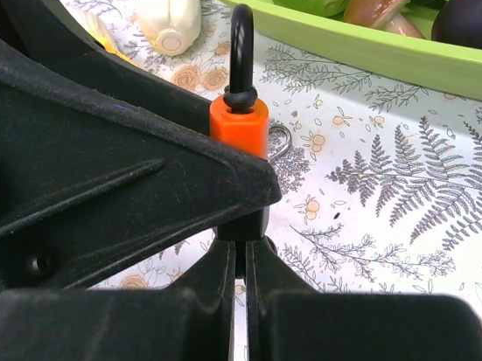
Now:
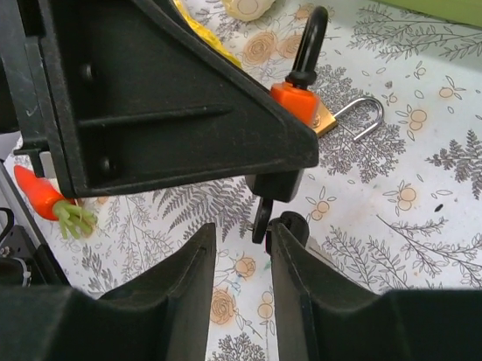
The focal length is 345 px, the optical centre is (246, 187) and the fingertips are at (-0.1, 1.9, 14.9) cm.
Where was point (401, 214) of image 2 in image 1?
[309, 223]
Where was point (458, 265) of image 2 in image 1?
[353, 261]
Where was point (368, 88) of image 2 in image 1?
[278, 117]
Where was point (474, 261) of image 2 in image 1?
[364, 257]
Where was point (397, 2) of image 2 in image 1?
[297, 45]
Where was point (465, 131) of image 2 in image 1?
[353, 152]
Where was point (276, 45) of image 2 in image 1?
[200, 78]
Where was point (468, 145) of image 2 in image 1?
[356, 163]
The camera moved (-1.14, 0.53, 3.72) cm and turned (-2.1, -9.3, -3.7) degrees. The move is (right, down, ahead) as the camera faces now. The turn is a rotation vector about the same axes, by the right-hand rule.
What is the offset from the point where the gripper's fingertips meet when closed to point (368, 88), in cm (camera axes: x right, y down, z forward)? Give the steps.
In image 1: (278, 117)
Lens distortion: small
Corrected for the turn = (278, 117) rotated by (2.1, 9.3, 3.7) degrees = (341, 106)
Parallax in x = 341 − 368 = -27 px
Pixels from centre = 341 − 246 = 95 px
Depth = (focal length × move right − pixels from centre × move ahead) ÷ parallax = (345 × (-1.14) − 95 × 3.72) ÷ (-27) = (-393.3 − 353.4) ÷ (-27) = -746.7 ÷ (-27) = 27.7 cm
Right of the camera ≈ 9.9 cm
Down from the camera ≈ -8.0 cm
From the fingertips = (right, down, depth) − fingertips = (9.9, -8.0, 27.7) − (-0.1, 1.9, 14.9) = (10.0, -9.9, 12.8) cm
Between the fingers? no
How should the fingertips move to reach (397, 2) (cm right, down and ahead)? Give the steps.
In image 1: (297, 45)
Lens distortion: small, but the parallax is too slight for a reliable depth
Estimated depth ≈ 26.9 cm
Right of the camera ≈ 12.0 cm
Down from the camera ≈ -14.7 cm
From the fingertips = (right, down, depth) − fingertips = (12.0, -14.7, 26.9) − (-0.1, 1.9, 14.9) = (12.1, -16.6, 12.0) cm
Between the fingers? no
